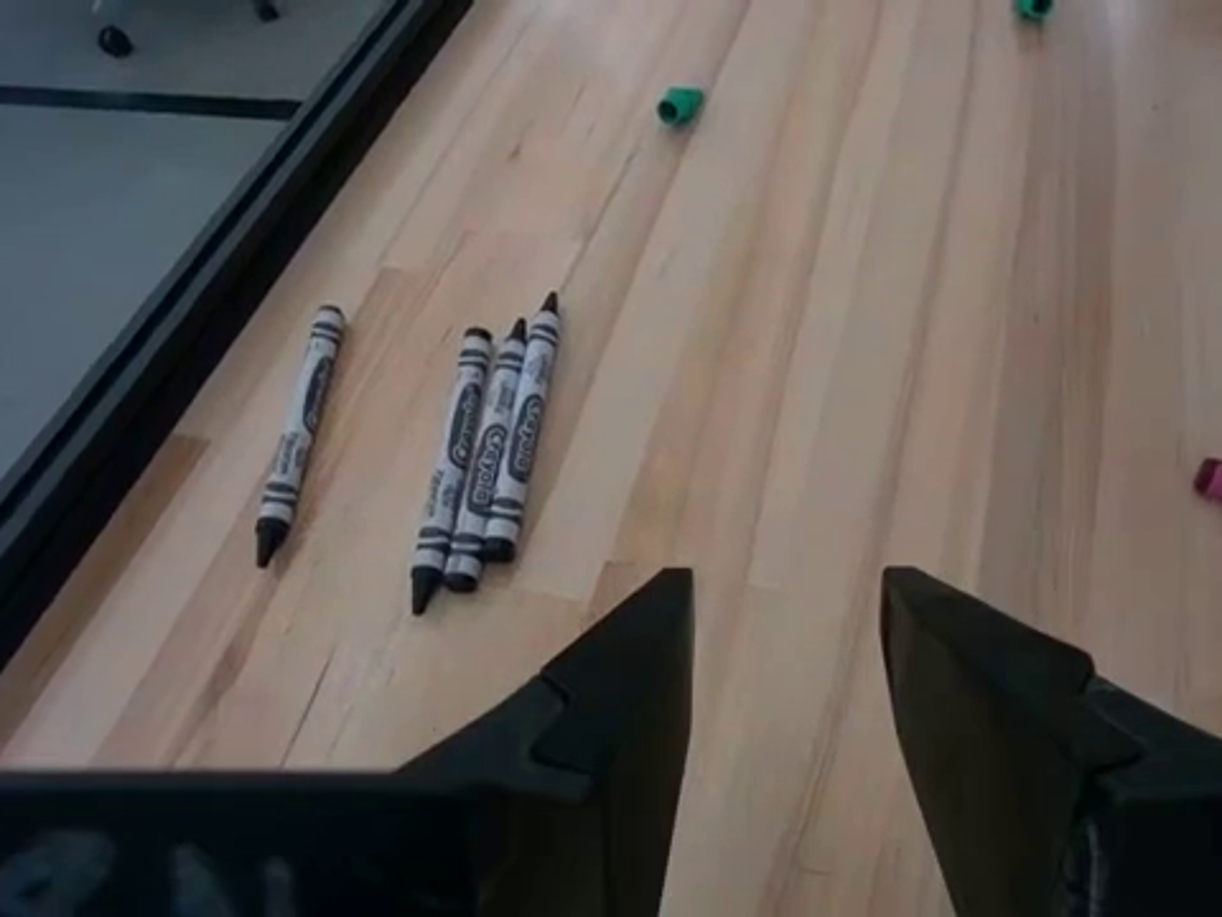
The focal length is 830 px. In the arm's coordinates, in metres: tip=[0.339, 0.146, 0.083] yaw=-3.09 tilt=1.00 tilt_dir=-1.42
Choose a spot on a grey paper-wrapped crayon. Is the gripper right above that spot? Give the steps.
Grey paper-wrapped crayon: at (505, 520)
Where the gripper would land: (840, 787)
Offset right in the image ≈ -0.081 m
Offset up in the image ≈ 0.067 m
Image right, in the arm's axes = (cos(yaw), sin(yaw)) = (cos(-3.09), sin(-3.09)) = (-0.999, -0.052)
Image up, in the arm's axes = (-sin(yaw), cos(yaw)) = (0.052, -0.999)
Move = offset right * image right + offset up * image up = -0.081 * (-0.999, -0.052) + 0.067 * (0.052, -0.999) = (0.084, -0.063) m
New position = tip + move = (0.339, 0.146) + (0.084, -0.063) = (0.423, 0.083) m
Distance to move = sqrt(0.084^2 + (-0.063)^2) = 0.105 m
Lined up (within 0.02 m)? 0.105 >= 0.02, so no
